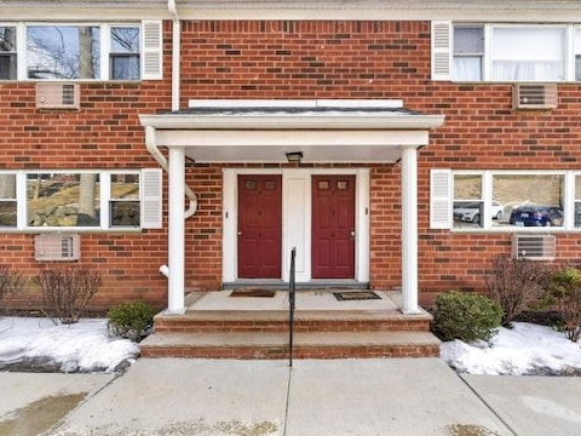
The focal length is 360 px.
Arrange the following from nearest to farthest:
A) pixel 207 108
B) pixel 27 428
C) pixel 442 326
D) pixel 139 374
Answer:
pixel 27 428
pixel 139 374
pixel 442 326
pixel 207 108

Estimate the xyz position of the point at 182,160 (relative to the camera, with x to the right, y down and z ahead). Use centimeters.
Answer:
(-152, -81, 513)

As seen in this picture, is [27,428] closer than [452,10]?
Yes

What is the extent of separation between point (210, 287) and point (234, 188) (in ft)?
5.97

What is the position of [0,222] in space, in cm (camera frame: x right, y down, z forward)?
(-512, 8, 658)

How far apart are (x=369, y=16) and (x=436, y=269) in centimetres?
462

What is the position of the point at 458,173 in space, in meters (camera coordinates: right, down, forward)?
(2.99, -0.79, 6.32)

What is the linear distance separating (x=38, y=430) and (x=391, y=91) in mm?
6506

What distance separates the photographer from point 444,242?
630cm

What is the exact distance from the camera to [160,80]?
6434mm

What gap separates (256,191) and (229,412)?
398 centimetres

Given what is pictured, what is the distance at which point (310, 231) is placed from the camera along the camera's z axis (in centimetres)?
660

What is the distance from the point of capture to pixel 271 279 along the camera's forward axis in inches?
261

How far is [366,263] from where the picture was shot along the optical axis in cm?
647

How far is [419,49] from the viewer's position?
20.7ft

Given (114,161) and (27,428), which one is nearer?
(27,428)

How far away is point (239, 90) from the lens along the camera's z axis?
21.2ft

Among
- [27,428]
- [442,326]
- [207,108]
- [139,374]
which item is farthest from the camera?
[207,108]

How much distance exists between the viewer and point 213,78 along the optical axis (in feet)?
21.3

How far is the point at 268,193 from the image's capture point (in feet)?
21.8

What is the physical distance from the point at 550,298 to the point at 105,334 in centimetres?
658

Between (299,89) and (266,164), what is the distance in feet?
4.76

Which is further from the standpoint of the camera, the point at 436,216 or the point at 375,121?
the point at 436,216
